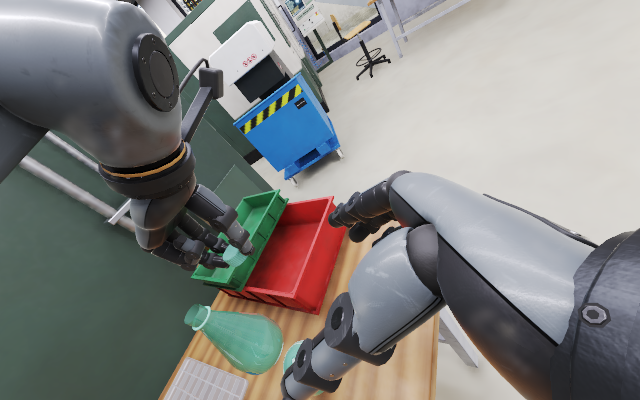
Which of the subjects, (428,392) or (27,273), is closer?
(428,392)

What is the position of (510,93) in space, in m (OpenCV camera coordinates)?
(1.470, -0.822, 1.900)

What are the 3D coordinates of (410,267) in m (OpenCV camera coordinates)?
(0.029, 0.022, 0.080)

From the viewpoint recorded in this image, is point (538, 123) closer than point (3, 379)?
No

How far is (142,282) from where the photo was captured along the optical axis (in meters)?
0.88

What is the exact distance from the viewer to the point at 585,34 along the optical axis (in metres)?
1.86

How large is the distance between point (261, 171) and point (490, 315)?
12.879 feet

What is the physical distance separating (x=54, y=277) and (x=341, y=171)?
7.000 ft

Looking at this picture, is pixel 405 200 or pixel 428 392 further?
pixel 428 392

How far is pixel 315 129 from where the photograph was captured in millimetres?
2432

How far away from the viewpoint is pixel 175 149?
187 mm

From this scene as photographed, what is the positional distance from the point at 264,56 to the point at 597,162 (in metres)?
2.55

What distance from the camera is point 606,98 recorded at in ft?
4.71

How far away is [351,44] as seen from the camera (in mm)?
5511

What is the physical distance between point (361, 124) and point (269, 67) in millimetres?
1199

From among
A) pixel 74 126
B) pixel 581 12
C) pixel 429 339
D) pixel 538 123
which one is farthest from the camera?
pixel 581 12

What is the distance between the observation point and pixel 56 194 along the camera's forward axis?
0.74 m

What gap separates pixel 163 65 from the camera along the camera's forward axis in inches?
6.08

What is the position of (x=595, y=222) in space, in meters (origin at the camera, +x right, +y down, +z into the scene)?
(1.215, 0.099, 1.086)

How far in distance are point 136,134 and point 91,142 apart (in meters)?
0.03

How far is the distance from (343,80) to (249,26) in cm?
261.1

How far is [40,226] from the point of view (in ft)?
2.32

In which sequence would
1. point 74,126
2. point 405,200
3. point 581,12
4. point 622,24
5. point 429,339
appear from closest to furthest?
point 405,200
point 74,126
point 429,339
point 622,24
point 581,12
